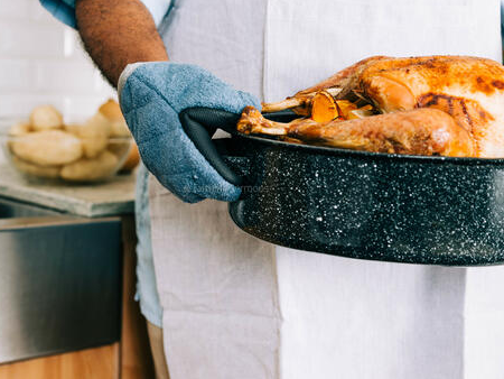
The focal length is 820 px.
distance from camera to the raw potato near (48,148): 1.6 meters
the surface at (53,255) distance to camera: 1.4 meters
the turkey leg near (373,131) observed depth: 0.9 meters
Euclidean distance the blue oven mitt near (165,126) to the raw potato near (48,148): 0.7 meters
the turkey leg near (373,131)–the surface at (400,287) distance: 0.3 meters
